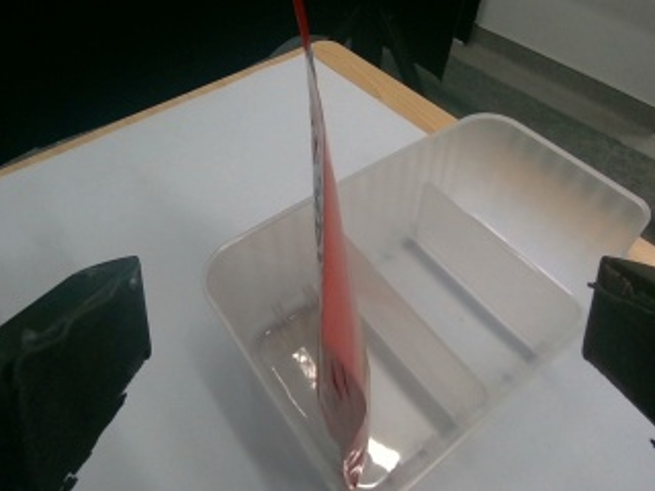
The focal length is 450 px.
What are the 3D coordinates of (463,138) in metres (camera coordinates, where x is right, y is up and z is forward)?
(0.095, 0.075, 0.310)

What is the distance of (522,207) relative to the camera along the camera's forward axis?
320mm

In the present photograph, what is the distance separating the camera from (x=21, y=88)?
64.9 cm

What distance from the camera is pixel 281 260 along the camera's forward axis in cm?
27.3

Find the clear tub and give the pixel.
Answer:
[549,185]

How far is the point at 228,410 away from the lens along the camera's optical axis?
0.277 metres

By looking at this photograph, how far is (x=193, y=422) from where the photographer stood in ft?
0.894

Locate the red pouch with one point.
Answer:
[332,307]

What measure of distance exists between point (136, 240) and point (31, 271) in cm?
8.0

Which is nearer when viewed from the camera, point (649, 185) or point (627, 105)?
point (649, 185)

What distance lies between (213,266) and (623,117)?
5.415 ft

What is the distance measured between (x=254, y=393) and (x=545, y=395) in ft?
0.603

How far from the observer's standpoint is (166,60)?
2.513 ft

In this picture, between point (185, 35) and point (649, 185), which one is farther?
point (649, 185)

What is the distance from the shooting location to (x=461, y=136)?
306mm

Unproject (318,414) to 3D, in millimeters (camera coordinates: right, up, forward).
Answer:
(-6, -104, 274)

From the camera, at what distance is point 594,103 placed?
4.895 ft

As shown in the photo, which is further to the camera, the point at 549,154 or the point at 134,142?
the point at 134,142

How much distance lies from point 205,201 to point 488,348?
0.829 feet
